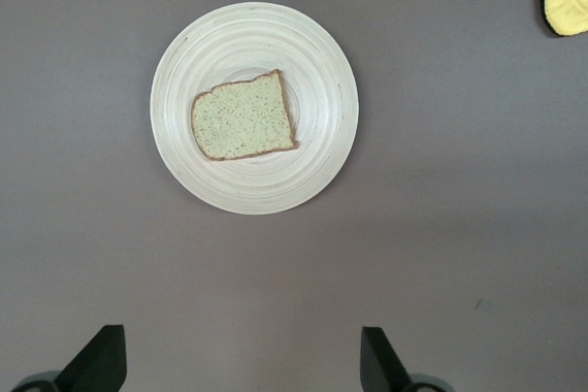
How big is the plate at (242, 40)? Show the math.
True size ≈ 30.4 cm
Opposite edges: (254, 2), (254, 214)
Size in pixels = 214 − 2 = 212 px
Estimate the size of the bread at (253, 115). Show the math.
True size ≈ 14.5 cm
Opposite edges: (192, 130), (287, 108)
Size in pixels = √((287 − 192)² + (130 − 108)²) = 98 px
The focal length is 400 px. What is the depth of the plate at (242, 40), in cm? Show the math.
Distance from the camera = focal length × true size ÷ size in pixels = 400 × 30.4 ÷ 212 = 57.4 cm
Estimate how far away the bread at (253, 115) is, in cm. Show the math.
Distance from the camera = focal length × true size ÷ size in pixels = 400 × 14.5 ÷ 98 = 59.2 cm
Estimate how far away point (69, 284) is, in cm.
67.5
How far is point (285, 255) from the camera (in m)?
0.65
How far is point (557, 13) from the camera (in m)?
0.56
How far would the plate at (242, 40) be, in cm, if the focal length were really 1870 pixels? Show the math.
Distance from the camera = focal length × true size ÷ size in pixels = 1870 × 30.4 ÷ 212 = 268.2 cm
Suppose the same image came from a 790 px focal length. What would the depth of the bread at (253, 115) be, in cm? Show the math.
Distance from the camera = focal length × true size ÷ size in pixels = 790 × 14.5 ÷ 98 = 116.9 cm
